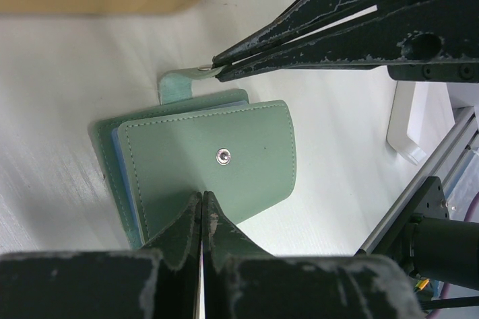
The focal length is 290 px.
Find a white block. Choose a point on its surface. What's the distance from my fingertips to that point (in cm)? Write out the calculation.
Where the fingertips would meet: at (202, 198), depth ≈ 14.9 cm
White block: at (411, 128), depth ≈ 29.4 cm
Ahead = object depth - fingertip depth = 29.4 - 14.9 = 14.5 cm
Right of the fingertips ≈ 21.1 cm
Down from the fingertips ≈ -5.4 cm
Distance = √(ahead² + right² + down²) = √(14.5² + 21.1² + (-5.4)²) = 26.2 cm
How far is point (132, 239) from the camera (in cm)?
14.9
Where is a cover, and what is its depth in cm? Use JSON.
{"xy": [211, 157], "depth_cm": 15.3}
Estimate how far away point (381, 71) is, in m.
0.304
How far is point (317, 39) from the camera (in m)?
0.099
